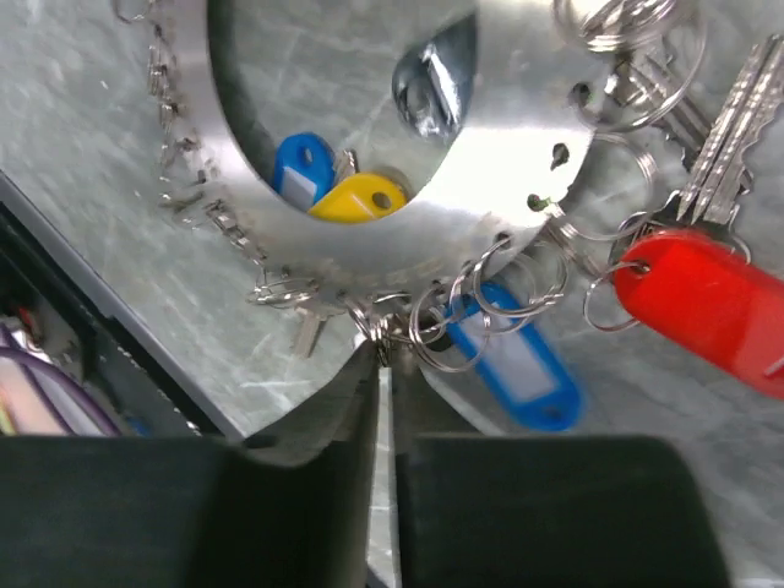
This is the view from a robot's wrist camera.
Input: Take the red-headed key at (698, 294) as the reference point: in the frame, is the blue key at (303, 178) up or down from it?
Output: up
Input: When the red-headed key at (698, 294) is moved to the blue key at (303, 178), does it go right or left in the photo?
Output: left
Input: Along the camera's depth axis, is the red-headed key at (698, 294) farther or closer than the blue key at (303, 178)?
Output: closer
